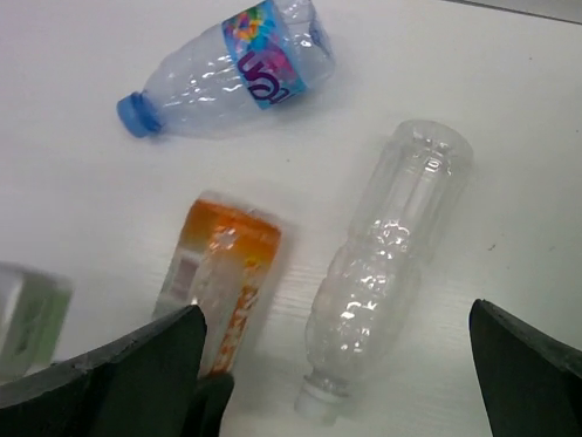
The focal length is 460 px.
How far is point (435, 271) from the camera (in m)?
0.36
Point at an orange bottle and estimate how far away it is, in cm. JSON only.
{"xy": [228, 244], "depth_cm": 29.8}
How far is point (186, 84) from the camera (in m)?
0.33
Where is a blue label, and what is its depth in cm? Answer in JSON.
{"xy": [254, 33], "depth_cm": 30.9}
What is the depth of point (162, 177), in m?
0.37
